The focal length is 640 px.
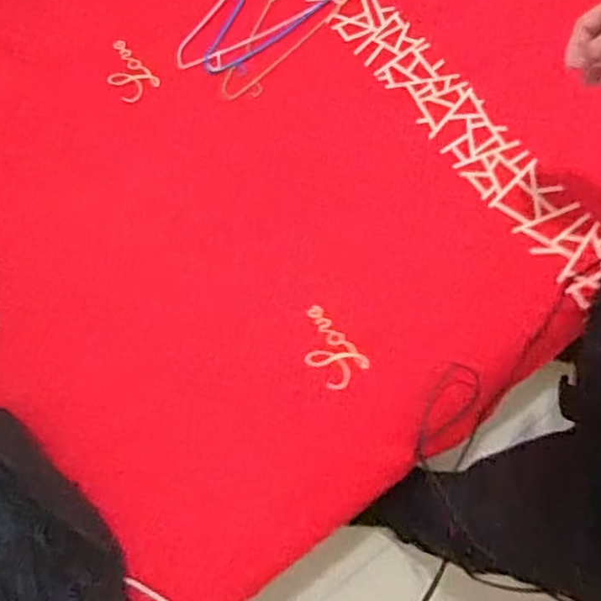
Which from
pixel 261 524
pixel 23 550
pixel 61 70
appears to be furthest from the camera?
pixel 61 70

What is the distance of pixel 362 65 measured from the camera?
44.37 inches

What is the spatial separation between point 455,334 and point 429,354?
0.172ft

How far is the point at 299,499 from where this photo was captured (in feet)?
3.342

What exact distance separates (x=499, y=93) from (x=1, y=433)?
0.980 meters

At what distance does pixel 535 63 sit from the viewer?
1.104 m

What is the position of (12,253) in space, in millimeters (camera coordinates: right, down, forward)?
(-492, -83, 1087)

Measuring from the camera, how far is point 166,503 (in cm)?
99.5

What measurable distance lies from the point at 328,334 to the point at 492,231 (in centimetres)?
32.1

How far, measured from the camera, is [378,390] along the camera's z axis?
1.034 meters

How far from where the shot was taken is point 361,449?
3.380 feet

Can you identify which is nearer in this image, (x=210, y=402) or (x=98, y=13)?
(x=210, y=402)

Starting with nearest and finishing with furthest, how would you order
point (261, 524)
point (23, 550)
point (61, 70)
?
point (23, 550), point (261, 524), point (61, 70)

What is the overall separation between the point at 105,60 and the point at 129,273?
406 millimetres

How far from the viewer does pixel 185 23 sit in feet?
3.768

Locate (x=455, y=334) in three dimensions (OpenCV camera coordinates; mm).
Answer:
(243, 48, 1050)

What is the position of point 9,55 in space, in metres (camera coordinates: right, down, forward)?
(-0.540, -0.452, 1.113)

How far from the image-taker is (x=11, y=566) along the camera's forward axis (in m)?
0.871

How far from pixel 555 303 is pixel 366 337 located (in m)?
0.304

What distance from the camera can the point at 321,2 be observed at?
115.1 centimetres

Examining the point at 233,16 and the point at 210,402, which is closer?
the point at 210,402

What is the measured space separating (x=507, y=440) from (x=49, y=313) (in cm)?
97.6

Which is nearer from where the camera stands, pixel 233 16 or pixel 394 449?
pixel 394 449
